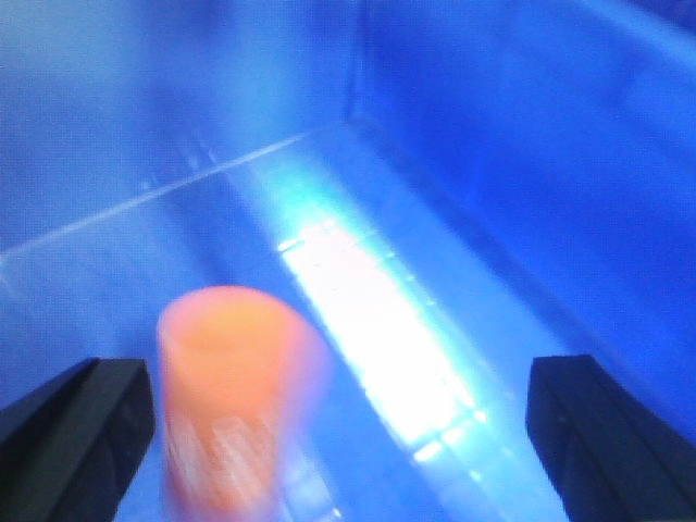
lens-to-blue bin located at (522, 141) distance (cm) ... 29.5
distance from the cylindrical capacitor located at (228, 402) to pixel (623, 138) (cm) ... 20.2
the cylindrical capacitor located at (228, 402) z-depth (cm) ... 20.8
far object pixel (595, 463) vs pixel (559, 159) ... pixel (559, 159)
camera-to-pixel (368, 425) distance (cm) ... 28.0
